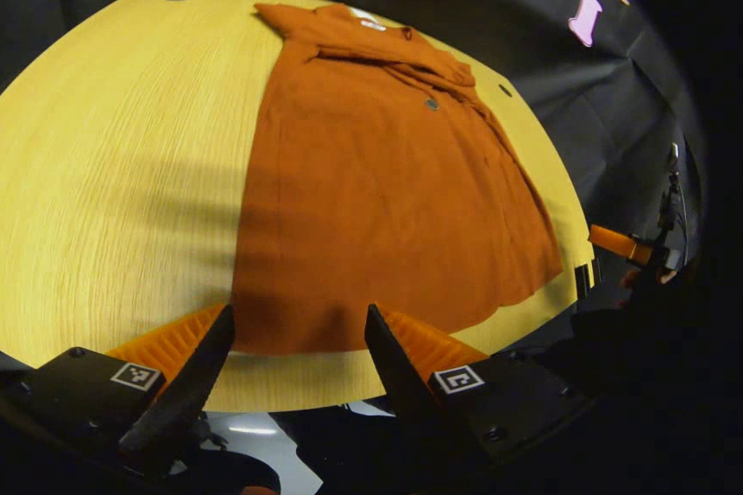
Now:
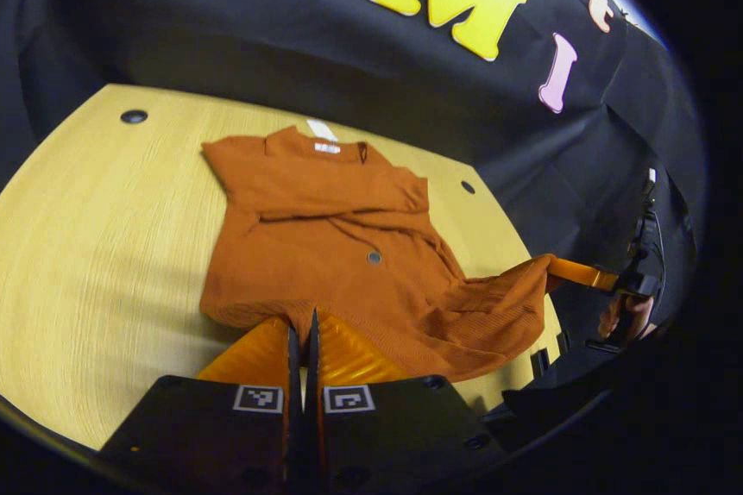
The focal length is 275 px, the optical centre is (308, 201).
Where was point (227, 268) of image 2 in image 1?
[288, 82]
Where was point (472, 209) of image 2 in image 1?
[511, 109]
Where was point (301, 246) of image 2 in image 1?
[361, 80]
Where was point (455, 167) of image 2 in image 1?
[491, 73]
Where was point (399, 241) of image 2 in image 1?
[452, 103]
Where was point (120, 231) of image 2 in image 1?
[173, 58]
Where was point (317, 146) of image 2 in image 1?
[363, 22]
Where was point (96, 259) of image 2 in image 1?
[143, 78]
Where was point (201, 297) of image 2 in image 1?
[261, 103]
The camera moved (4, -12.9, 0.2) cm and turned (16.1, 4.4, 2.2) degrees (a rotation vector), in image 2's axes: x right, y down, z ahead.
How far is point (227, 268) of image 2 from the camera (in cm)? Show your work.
Match in image 1: (288, 82)
Lens distortion: too large to triangulate
Depth ≈ 25.8 cm
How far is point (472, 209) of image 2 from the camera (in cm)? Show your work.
Match in image 1: (511, 109)
Lens distortion: too large to triangulate
Depth ≈ 54.4 cm
